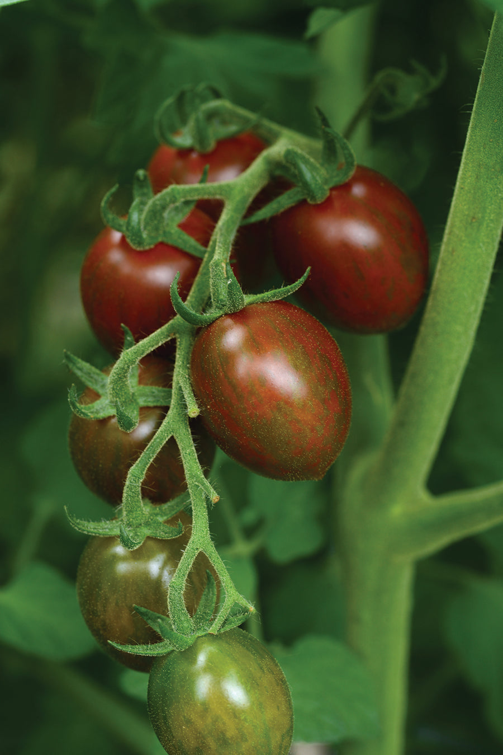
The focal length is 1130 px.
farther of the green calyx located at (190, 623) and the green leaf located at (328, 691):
The green leaf
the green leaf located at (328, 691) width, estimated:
0.031 m
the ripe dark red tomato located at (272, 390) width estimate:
0.031 m
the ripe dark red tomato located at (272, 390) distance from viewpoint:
0.225 m
